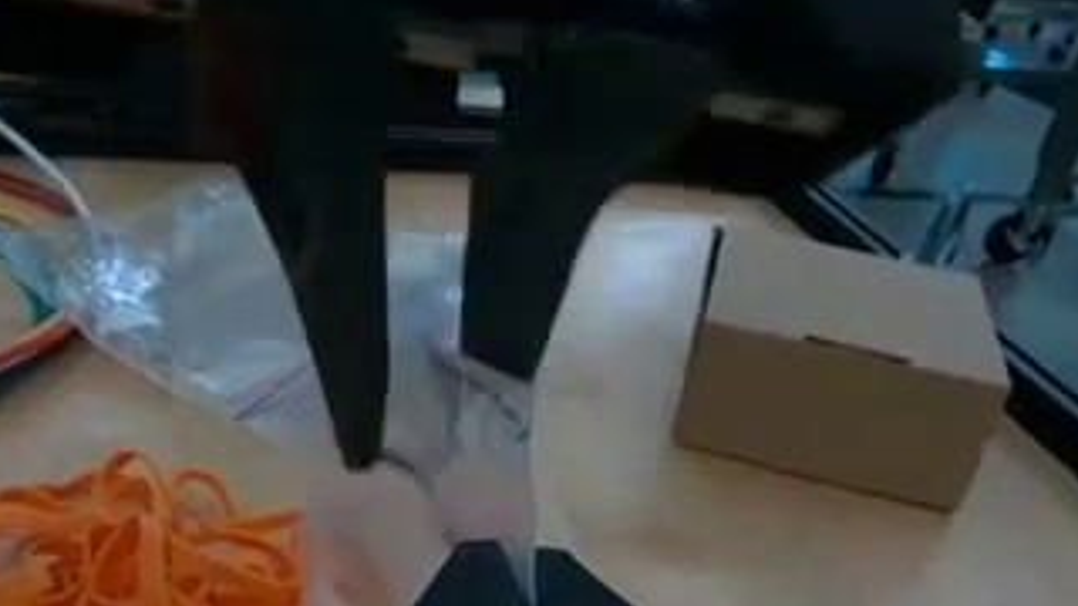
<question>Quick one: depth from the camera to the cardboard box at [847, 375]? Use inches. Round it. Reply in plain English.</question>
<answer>Relative to the camera, the cardboard box at [847, 375] sits at a depth of 15 in.</answer>
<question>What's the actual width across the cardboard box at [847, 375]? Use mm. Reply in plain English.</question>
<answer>In reality, the cardboard box at [847, 375] is 103 mm wide.</answer>
